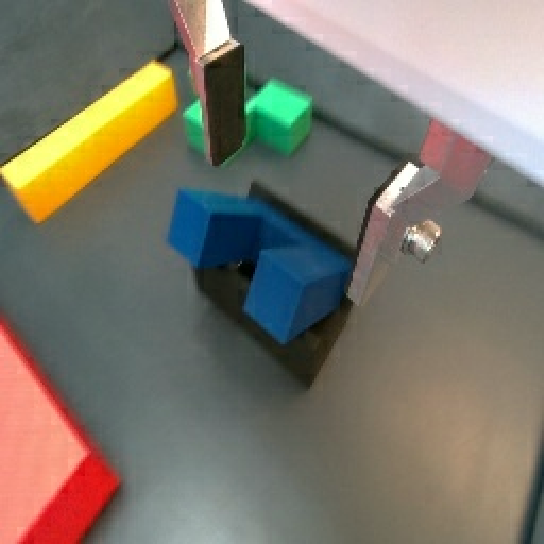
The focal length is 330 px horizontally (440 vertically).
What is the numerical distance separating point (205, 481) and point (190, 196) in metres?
0.143

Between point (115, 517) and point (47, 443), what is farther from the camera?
point (115, 517)

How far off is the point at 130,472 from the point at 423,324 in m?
0.241

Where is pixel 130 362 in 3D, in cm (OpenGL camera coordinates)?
(-10.8, -5.3, -26.6)

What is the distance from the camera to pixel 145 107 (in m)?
0.398

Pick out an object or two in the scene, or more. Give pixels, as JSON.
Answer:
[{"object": "fixture", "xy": [298, 341]}]

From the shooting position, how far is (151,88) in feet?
1.298

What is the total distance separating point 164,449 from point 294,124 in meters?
0.276

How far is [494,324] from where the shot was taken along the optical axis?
0.274 metres

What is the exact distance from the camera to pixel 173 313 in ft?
0.942

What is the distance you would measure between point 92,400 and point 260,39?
38.8cm

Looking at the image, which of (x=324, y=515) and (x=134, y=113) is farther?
(x=134, y=113)

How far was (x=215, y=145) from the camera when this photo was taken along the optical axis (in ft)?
0.535

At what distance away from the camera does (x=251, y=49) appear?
0.455 m

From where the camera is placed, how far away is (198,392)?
0.253 metres

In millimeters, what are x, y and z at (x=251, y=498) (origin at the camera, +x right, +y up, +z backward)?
(-9, -111, -218)

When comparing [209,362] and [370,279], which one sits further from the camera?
[209,362]

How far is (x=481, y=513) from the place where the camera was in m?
0.210
